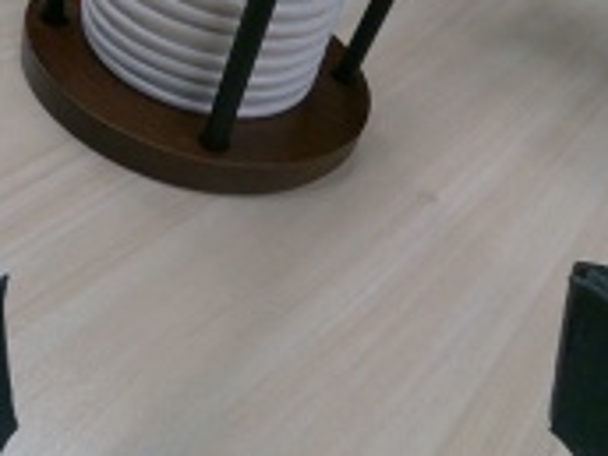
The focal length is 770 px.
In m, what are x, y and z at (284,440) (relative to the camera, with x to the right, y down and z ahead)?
(-0.004, 0.045, 0.160)

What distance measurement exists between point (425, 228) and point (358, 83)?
0.054 m

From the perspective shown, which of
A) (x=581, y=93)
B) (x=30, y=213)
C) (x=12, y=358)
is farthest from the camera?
(x=581, y=93)

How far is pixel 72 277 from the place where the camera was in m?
0.169

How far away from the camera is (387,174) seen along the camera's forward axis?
0.244 meters

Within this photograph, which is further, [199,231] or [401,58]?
[401,58]

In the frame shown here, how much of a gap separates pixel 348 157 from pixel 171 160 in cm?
6.6

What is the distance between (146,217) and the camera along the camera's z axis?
0.627 ft

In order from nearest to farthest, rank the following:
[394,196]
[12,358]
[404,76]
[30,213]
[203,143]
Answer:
[12,358] → [30,213] → [203,143] → [394,196] → [404,76]

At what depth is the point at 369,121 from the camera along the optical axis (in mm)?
264

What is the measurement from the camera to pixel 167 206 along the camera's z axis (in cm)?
19.7

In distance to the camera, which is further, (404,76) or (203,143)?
(404,76)

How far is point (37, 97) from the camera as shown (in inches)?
8.18

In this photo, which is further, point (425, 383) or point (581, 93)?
point (581, 93)

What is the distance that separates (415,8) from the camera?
0.343m

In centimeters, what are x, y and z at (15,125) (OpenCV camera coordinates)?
(-7.6, -2.7, 19.7)

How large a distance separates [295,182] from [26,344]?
0.092 m

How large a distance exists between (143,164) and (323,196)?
5.5 centimetres

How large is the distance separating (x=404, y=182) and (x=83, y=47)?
0.105 m

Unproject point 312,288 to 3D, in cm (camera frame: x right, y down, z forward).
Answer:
(0.2, 1.5, 19.6)

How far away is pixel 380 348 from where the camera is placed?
190 millimetres

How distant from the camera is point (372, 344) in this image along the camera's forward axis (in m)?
0.190

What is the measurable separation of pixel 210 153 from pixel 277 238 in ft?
0.093
